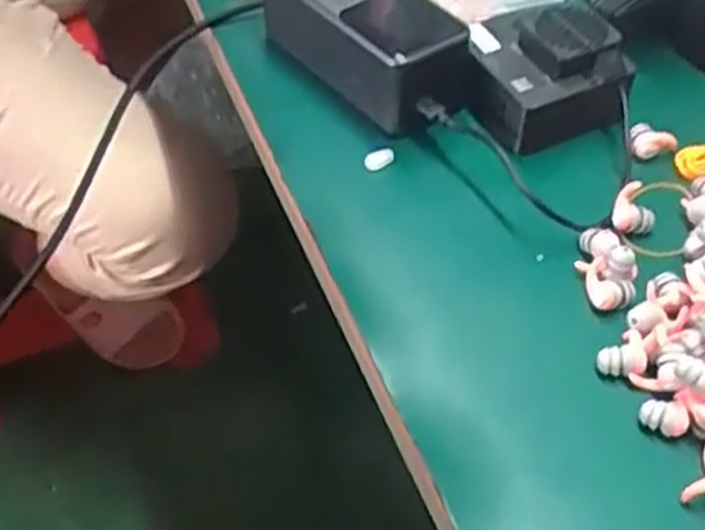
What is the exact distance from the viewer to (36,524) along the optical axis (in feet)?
3.671

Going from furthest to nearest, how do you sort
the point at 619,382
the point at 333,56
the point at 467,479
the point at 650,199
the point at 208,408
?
1. the point at 208,408
2. the point at 333,56
3. the point at 650,199
4. the point at 619,382
5. the point at 467,479

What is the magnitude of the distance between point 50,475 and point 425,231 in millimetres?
882

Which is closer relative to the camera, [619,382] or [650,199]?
[619,382]

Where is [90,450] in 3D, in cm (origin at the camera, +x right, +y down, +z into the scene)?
(-34.4, 24.4, 115.9)

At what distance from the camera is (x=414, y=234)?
0.429m

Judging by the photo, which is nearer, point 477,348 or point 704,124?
point 477,348

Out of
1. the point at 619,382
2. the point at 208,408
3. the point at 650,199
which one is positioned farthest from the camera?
the point at 208,408

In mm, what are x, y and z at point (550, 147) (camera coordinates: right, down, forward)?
(106, -62, 479)

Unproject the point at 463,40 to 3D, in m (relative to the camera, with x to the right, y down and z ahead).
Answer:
(0.057, -0.114, 0.459)

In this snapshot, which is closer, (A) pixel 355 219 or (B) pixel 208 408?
(A) pixel 355 219

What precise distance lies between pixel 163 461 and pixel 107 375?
0.432 feet

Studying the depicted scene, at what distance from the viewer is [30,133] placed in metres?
0.683

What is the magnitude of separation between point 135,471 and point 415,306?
848mm

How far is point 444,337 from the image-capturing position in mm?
388

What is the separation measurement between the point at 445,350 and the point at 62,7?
0.738 meters

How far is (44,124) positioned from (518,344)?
45.4 centimetres

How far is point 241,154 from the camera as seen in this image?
54.27 inches

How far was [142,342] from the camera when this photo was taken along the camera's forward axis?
1098 mm

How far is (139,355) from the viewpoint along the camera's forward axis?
1.112 metres

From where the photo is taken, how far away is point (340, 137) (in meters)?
0.482

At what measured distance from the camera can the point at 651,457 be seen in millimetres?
351

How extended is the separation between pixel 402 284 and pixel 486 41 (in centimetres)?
16.9
